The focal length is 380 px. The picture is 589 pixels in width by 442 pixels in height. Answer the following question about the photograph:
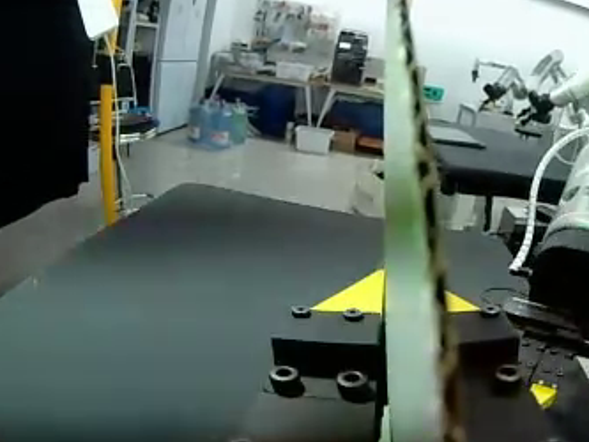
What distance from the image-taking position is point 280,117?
4397 mm

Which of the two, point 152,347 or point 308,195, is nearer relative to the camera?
point 152,347

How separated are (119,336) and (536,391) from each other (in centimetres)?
39.1

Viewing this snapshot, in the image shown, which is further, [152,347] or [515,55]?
[515,55]

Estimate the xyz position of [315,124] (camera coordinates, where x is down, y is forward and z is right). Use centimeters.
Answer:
(-115.6, 440.5, 24.2)

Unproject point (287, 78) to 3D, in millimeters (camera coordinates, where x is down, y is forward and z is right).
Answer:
(-1653, 4195, -128)

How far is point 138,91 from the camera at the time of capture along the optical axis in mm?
3647

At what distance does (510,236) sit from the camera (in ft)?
6.317

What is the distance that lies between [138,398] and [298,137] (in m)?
3.944

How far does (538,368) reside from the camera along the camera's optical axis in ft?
0.755

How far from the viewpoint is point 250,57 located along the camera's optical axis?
4.348 metres

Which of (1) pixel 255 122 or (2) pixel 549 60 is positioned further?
(1) pixel 255 122

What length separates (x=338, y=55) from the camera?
13.354 ft

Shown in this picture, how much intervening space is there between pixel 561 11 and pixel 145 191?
5448mm

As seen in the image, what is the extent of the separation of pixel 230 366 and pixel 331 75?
428.6cm

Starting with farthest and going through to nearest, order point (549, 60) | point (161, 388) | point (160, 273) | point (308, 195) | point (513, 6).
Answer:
point (513, 6) > point (308, 195) > point (549, 60) > point (160, 273) > point (161, 388)

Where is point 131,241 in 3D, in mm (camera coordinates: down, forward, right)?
(43, 550, -257)

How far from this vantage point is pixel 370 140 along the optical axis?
422.4cm

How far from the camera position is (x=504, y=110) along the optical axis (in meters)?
3.887

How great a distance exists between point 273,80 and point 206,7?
132.6cm

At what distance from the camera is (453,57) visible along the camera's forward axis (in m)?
4.115

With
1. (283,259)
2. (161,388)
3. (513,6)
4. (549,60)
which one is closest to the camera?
(161,388)

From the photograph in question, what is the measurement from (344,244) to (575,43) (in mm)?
5360
